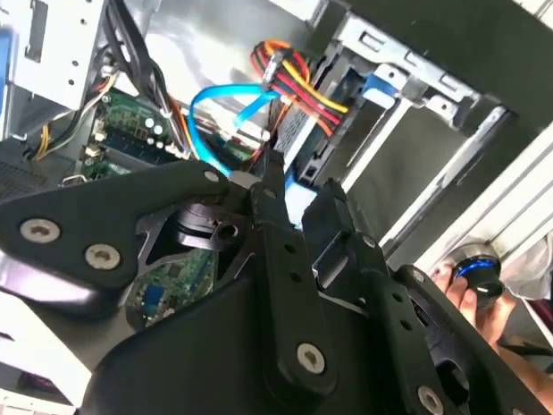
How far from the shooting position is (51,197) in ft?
0.238

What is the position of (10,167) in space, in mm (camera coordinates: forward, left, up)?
(317, 242, 36)

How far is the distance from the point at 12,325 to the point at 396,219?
0.801ft

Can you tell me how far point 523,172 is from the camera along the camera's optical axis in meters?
0.398

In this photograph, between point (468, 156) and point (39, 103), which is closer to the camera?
point (468, 156)

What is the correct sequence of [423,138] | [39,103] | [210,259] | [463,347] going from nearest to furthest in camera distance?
[463,347] < [39,103] < [423,138] < [210,259]

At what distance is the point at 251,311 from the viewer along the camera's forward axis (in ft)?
0.248

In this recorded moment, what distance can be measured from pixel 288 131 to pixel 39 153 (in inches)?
9.64

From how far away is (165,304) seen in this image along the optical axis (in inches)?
18.00

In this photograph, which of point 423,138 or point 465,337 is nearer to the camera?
point 465,337

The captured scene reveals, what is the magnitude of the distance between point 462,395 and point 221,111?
0.827 feet

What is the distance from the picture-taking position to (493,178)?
196mm

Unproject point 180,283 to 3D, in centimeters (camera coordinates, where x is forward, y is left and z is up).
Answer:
(45.3, 12.3, -9.6)

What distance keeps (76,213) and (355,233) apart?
89 millimetres

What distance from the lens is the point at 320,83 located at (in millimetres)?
231

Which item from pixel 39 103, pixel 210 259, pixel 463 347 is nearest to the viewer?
pixel 463 347

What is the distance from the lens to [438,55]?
0.522 ft

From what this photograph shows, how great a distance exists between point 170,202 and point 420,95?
155 mm

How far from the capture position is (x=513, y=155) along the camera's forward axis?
188mm

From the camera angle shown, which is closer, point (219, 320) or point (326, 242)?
point (219, 320)

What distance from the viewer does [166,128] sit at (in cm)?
33.5

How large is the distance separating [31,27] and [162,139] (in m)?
0.181

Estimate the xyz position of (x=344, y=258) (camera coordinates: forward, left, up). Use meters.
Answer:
(0.123, -0.023, -0.017)
